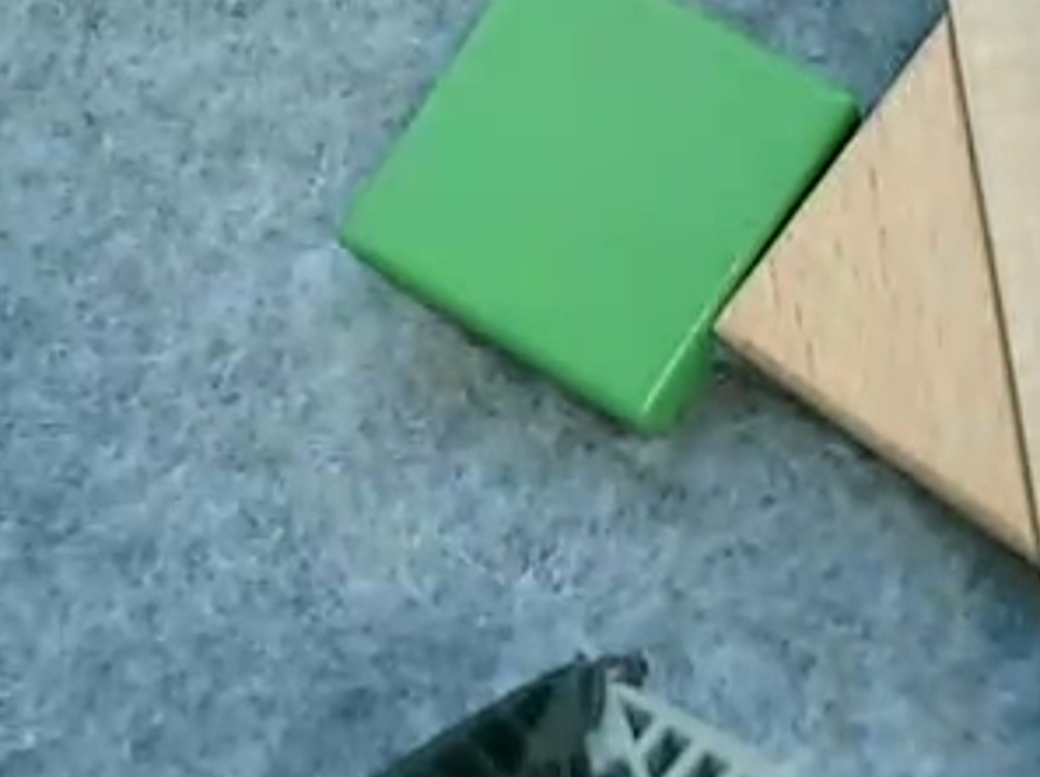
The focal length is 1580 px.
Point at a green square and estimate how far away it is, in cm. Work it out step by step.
Position in the image: (607, 155)
Opposite edges: (498, 343), (694, 12)
Apparent span = √((694 − 498)² + (343 − 12)²) = 385 px
Actual span ≈ 3.4 cm
Depth = focal length × actual span ÷ apparent span = 1580 × 3.4 ÷ 385 = 14.0 cm
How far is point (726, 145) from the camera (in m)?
0.14
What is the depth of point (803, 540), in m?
0.14
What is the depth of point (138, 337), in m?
0.16
